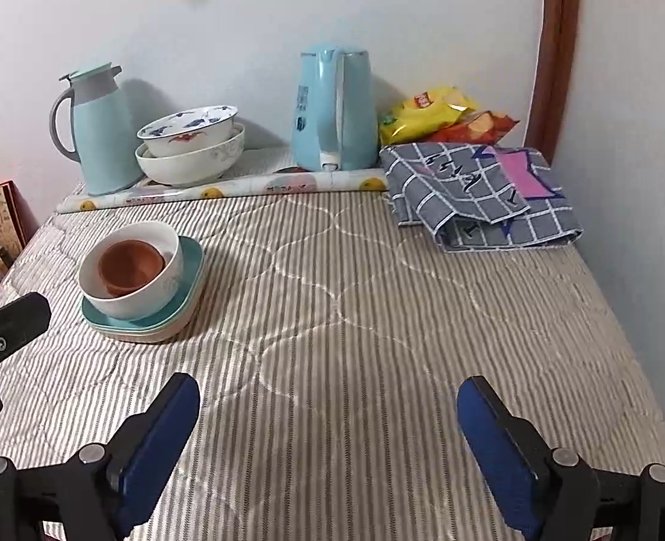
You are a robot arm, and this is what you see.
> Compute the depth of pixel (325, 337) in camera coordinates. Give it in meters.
0.358
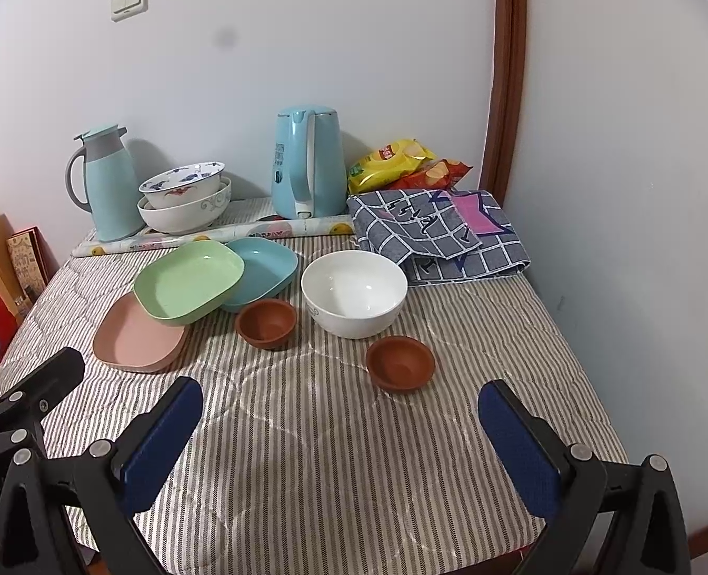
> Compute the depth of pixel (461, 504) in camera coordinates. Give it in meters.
0.232
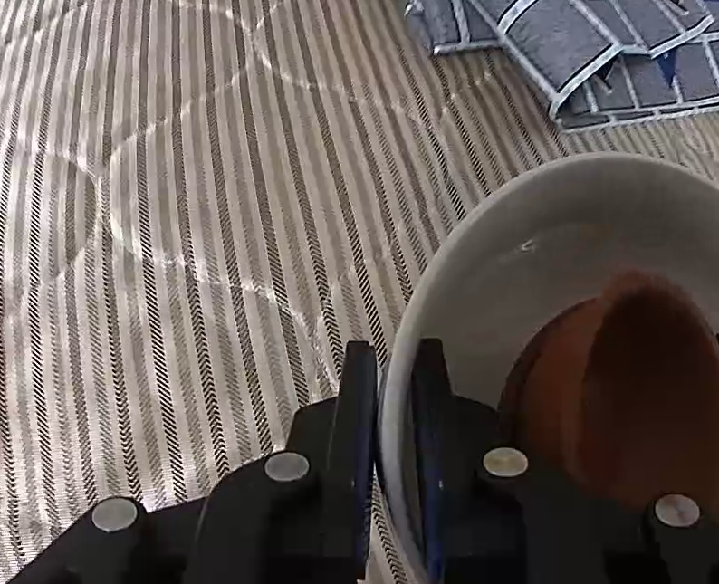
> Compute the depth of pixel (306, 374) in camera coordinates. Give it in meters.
0.194
